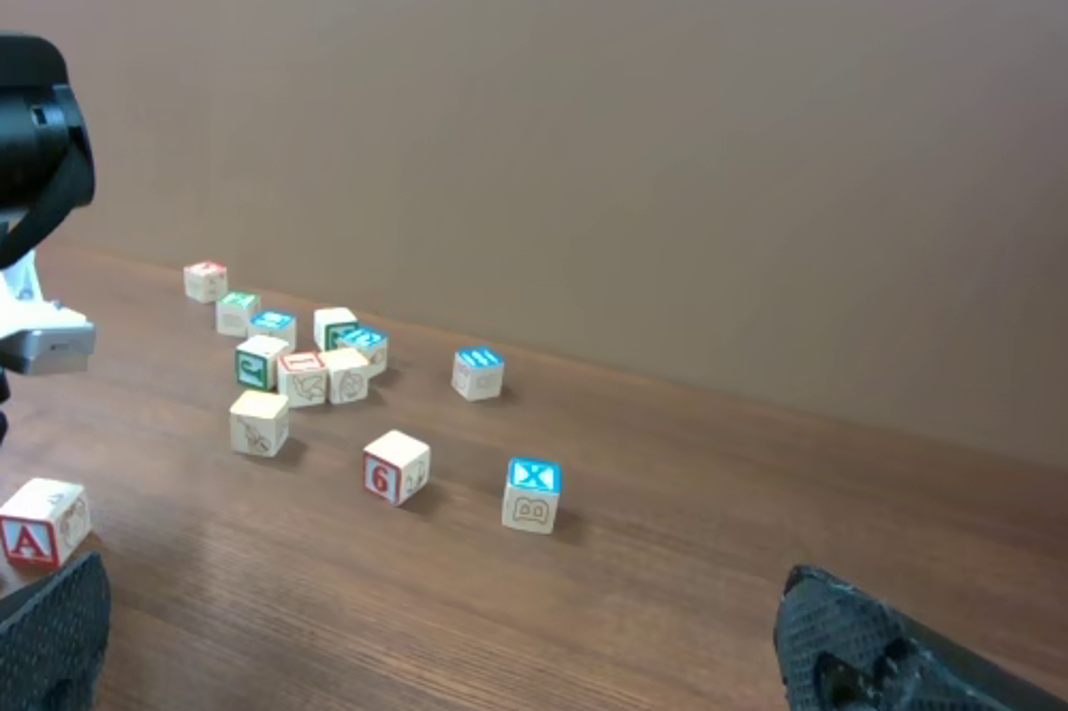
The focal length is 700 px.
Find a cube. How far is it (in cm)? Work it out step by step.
Position in the image: (396, 453)
Edge pixels: (397, 432), (397, 504)
Size in pixels = 504 − 432 = 72 px
Real size ≈ 4.4 cm
Depth = focal length × real size / size in pixels = 700 × 4.4 / 72 = 42.8 cm
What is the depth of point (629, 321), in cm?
61.0
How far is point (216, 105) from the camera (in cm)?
66.5
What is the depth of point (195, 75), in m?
0.66
